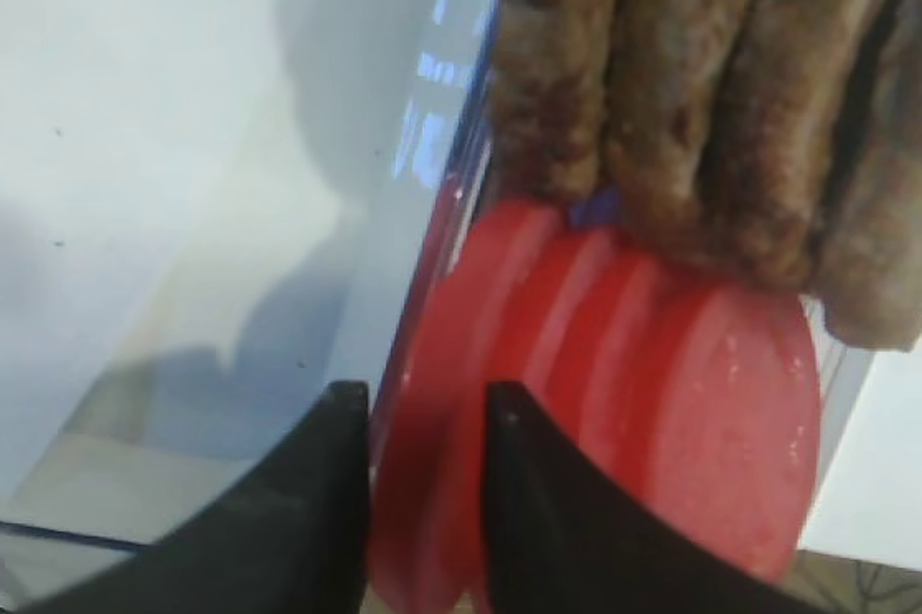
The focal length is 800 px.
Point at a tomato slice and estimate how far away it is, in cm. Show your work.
Pixel: (457, 327)
Endpoints: (392, 607), (511, 200)
Span in pixels = sqrt((511 - 392)^2 + (607 - 200)^2) = 424 px
Actual span ≈ 6.4 cm
Distance = focal length * actual span / span in pixels = 800 * 6.4 / 424 = 12.1 cm
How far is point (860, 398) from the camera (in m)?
0.211
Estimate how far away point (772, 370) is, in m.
0.178
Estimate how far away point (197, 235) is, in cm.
16.9
